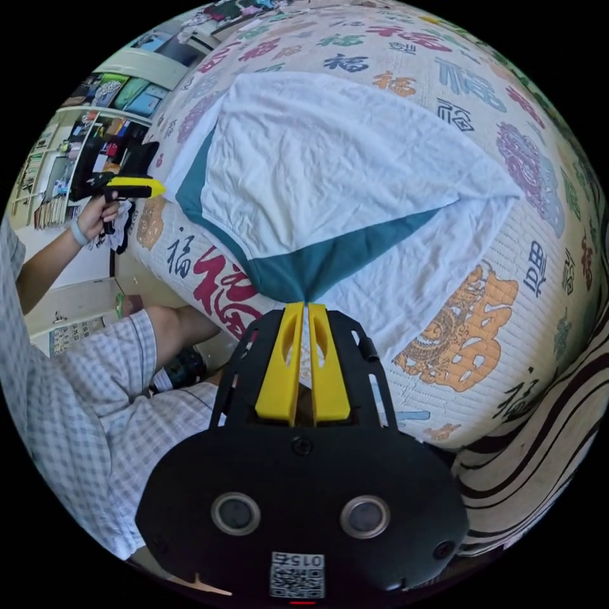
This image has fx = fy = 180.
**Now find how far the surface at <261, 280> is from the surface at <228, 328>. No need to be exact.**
Approximately 11 cm.

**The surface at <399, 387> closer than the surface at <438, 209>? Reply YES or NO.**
NO.

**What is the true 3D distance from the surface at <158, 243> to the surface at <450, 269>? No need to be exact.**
Approximately 51 cm.

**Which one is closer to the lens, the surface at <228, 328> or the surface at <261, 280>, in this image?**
The surface at <261, 280>.

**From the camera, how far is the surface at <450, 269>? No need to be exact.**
Approximately 15 cm.

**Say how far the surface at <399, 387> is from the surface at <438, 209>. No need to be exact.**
Approximately 21 cm.

